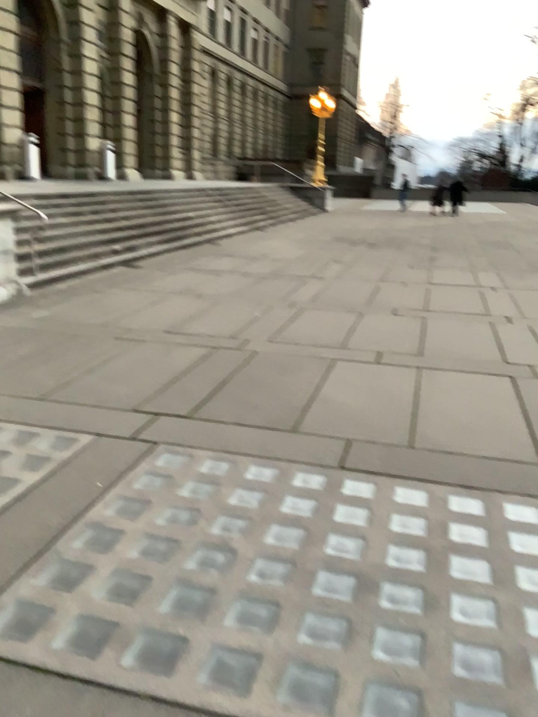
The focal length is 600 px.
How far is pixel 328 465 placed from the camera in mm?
3357

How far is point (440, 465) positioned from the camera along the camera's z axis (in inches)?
133

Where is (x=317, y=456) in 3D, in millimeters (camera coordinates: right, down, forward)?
(284, 616, 3479)

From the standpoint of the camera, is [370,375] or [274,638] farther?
[370,375]

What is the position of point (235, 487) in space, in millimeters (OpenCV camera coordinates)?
(-170, 716, 3133)

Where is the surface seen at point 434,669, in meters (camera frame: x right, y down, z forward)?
(0.56, 1.07, 2.01)

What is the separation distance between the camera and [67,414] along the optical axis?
400 centimetres

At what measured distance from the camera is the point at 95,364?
195 inches

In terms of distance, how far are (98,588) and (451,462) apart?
2.05 m

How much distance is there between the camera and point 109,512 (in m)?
2.86

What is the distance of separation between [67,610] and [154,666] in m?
0.45

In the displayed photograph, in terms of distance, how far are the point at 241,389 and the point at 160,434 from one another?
936 mm

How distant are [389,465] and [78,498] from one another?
5.53 feet

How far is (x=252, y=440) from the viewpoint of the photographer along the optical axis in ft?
12.2

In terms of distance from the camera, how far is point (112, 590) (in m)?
2.34

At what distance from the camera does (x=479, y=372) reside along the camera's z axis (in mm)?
4914

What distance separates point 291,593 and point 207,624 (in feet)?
1.17

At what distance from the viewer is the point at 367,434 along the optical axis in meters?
3.82

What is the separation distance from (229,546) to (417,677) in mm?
967
